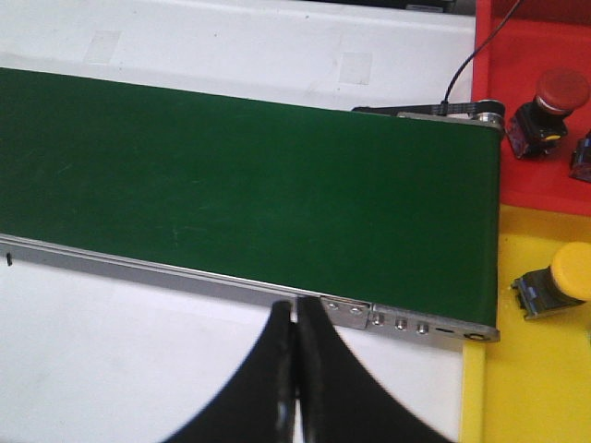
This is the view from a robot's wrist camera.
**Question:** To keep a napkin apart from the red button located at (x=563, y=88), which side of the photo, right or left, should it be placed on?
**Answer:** left

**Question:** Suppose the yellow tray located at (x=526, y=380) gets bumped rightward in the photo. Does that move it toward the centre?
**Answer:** no

